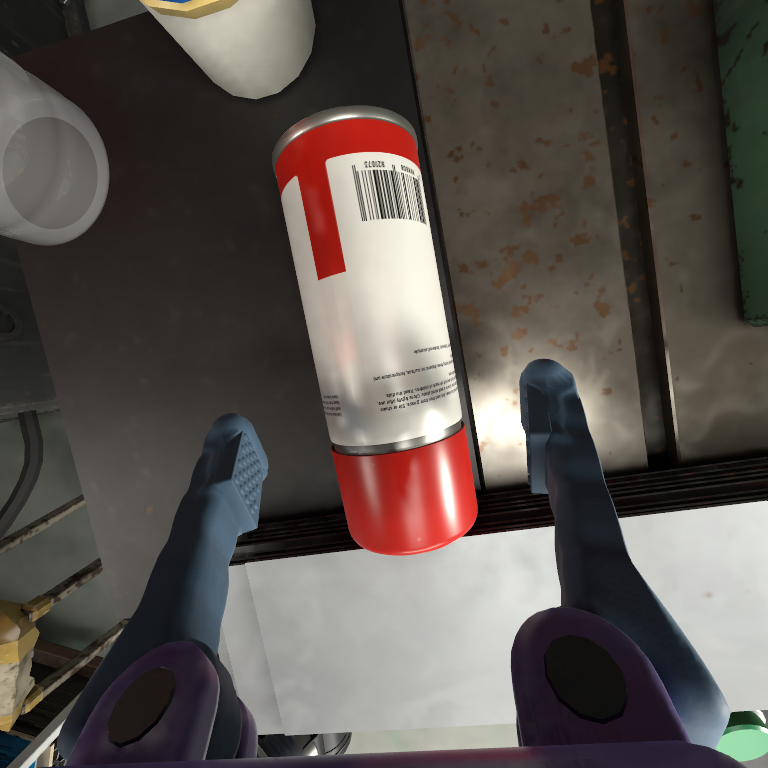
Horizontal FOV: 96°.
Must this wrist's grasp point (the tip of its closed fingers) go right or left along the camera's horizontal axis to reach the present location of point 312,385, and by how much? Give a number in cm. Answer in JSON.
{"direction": "left", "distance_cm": 4.3}

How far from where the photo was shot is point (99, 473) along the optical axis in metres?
0.226

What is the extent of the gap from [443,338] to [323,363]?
52 mm

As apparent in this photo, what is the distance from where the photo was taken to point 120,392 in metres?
0.218

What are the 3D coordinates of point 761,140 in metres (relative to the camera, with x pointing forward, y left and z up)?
(0.151, -0.166, 0.107)

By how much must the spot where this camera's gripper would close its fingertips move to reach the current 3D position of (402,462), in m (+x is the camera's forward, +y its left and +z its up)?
(0.002, -0.007, -0.018)

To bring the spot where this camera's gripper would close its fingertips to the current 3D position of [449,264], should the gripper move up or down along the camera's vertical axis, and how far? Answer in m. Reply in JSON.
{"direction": "up", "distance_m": 0.079}

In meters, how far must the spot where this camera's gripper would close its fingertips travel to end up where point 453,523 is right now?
0.054

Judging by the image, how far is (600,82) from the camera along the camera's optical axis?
17.4 cm

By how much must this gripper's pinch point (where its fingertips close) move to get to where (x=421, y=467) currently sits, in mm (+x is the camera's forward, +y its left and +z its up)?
(3, -15, -20)

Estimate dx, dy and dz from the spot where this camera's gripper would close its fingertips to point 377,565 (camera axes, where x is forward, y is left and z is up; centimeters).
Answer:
(3.6, 0.3, -7.7)

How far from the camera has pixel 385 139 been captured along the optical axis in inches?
5.16

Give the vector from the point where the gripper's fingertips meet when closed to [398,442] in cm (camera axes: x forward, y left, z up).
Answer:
(0.2, -0.6, -1.0)

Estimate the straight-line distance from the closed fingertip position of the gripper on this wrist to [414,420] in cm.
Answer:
1.2

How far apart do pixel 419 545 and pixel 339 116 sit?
16.7 centimetres

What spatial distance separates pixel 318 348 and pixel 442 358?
0.173ft

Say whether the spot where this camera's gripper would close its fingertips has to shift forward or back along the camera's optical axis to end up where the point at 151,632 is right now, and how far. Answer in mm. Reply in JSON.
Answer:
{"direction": "back", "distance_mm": 70}

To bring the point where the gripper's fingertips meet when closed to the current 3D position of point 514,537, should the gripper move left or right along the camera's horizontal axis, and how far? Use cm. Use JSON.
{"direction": "right", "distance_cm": 6.1}

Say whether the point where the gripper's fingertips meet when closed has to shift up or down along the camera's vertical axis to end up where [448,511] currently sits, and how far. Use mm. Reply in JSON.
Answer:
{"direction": "down", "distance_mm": 40}

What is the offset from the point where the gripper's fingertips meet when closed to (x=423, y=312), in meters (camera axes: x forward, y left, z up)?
(0.003, -0.016, 0.042)
